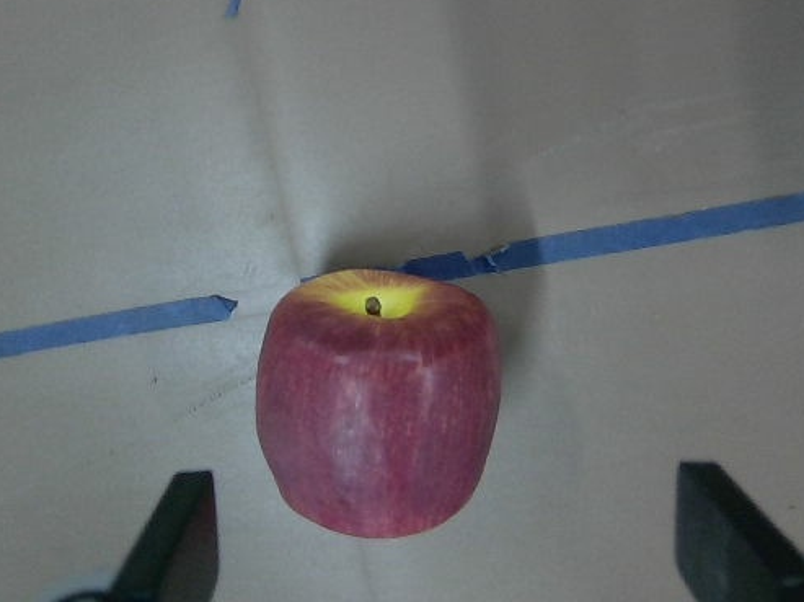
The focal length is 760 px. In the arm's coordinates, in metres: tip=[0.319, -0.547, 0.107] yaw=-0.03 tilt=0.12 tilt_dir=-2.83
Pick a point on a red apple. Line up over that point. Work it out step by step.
Red apple: at (379, 364)
Going straight down, the gripper lands at: (450, 402)
Gap right in the picture ≈ -0.018 m
Gap up in the picture ≈ 0.011 m
Picture right, in the arm's axes = (cos(yaw), sin(yaw)) = (cos(-0.03), sin(-0.03)) = (1.000, -0.030)
Picture up, in the arm's axes = (-sin(yaw), cos(yaw)) = (0.030, 1.000)
Move = gap right × picture right + gap up × picture up = -0.018 × (1.000, -0.030) + 0.011 × (0.030, 1.000) = (-0.018, 0.012) m
Goal = tip + move = (0.319, -0.547) + (-0.018, 0.012) = (0.301, -0.535) m
Length of the move = √((-0.018)² + 0.012²) = 0.022 m
Lined up before the move (within 0.02 m)? 0.022 ≥ 0.02, so no
